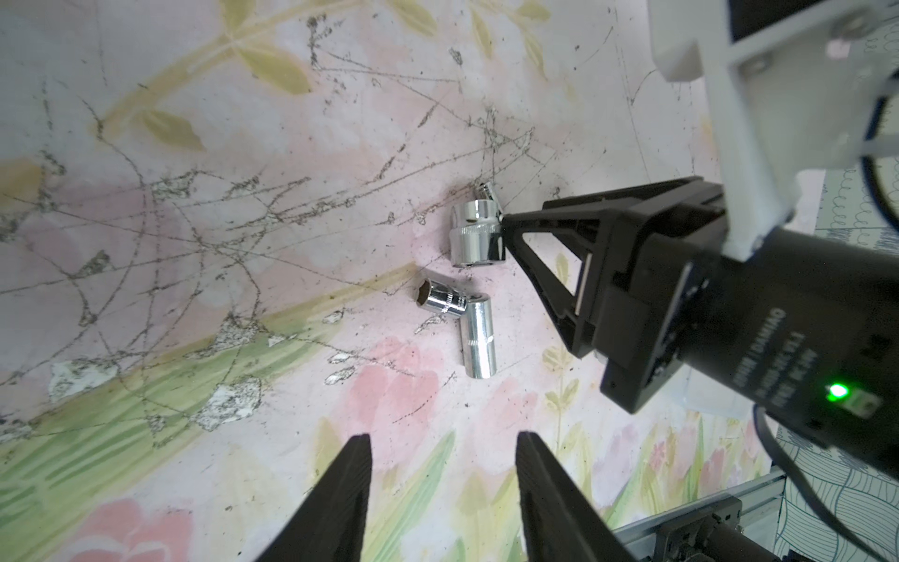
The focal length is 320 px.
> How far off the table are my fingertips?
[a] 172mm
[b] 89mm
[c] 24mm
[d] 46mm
b
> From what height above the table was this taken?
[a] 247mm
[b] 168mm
b
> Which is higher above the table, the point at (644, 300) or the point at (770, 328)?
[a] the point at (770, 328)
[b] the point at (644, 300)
a
